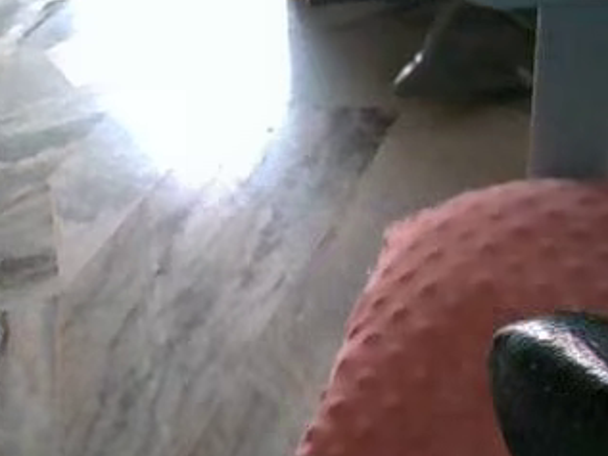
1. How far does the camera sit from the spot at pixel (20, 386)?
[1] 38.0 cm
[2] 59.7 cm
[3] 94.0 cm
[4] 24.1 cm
3
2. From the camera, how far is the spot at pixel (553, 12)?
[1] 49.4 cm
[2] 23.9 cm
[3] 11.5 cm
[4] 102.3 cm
1
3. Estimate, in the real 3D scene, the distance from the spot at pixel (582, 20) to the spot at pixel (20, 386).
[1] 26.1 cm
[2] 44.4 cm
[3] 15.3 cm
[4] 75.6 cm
4
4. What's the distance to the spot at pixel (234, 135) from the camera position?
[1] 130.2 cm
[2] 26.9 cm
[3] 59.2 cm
1
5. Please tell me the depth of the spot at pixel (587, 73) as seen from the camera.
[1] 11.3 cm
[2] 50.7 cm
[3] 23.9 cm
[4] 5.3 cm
2
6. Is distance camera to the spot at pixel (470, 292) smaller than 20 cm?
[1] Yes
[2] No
2
